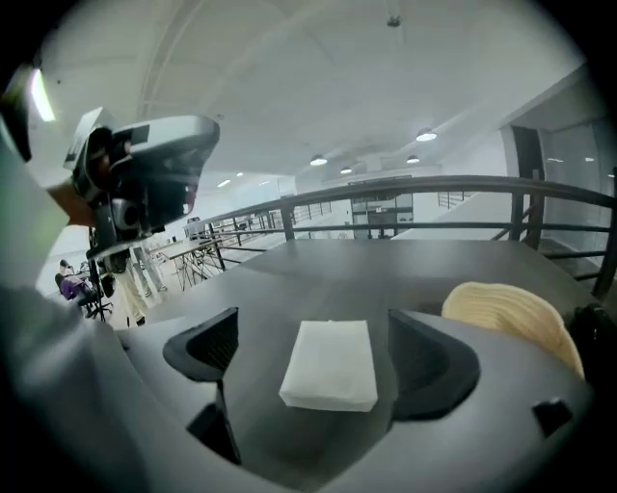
Prompt: Give me the depth of the spot at pixel (375, 116).
Response: 3.22 meters.

Prompt: Which one is more distant from the lens: the spot at pixel (374, 135) or the spot at pixel (297, 163)?
Response: The spot at pixel (297, 163).

Prompt: What is the distance between the camera and the spot at pixel (291, 109)?
Response: 2.81 meters.

Prompt: Checking: how far is the spot at pixel (355, 194) from my camera right now?
Response: 0.79 meters.

Prompt: Measure the spot at pixel (374, 135) to the spot at pixel (403, 245), straight line.
Response: 5.36 meters.

Prompt: how far away is the spot at pixel (355, 194) from the spot at pixel (271, 109)
Response: 3.62 meters.

